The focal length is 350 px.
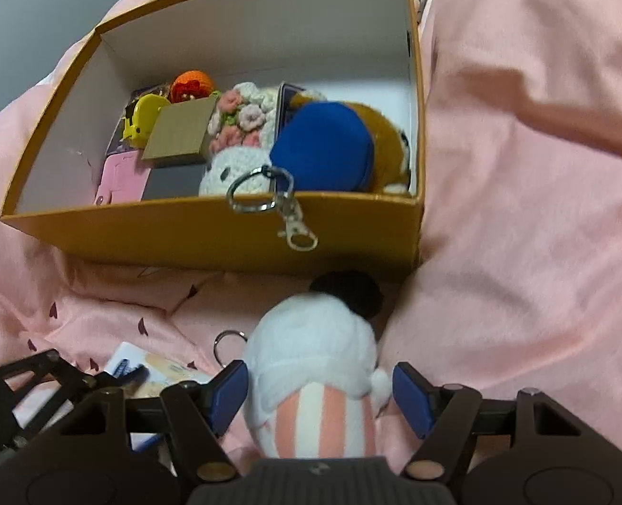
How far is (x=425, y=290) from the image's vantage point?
0.579 ft

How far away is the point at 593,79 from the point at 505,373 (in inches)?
5.78

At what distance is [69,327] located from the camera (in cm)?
26.6

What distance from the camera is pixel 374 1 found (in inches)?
9.36

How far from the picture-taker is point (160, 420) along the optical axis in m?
0.079

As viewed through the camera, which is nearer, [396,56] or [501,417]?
[501,417]

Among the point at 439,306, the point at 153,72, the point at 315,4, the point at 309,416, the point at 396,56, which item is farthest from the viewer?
the point at 153,72

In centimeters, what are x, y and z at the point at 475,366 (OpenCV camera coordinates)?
(7.1, 4.8, 13.6)

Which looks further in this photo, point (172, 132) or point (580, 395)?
point (172, 132)

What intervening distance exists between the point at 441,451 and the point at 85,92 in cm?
38.5

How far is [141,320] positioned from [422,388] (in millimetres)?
231

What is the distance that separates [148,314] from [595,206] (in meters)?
0.299

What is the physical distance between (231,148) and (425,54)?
15.9cm

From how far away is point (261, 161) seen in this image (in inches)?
7.66

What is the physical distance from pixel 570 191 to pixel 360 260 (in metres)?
0.114

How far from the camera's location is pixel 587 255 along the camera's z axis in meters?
0.115

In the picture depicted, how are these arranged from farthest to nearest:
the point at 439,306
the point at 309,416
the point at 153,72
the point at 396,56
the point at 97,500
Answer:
the point at 153,72
the point at 396,56
the point at 439,306
the point at 309,416
the point at 97,500

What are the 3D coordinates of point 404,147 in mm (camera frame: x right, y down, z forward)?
(46, -53, 168)

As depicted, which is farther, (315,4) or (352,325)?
(315,4)

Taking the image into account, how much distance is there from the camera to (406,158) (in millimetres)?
167

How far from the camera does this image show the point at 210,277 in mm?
260

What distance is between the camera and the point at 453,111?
0.638 feet

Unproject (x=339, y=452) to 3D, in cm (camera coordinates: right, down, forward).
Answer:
(1.1, 7.9, 12.5)
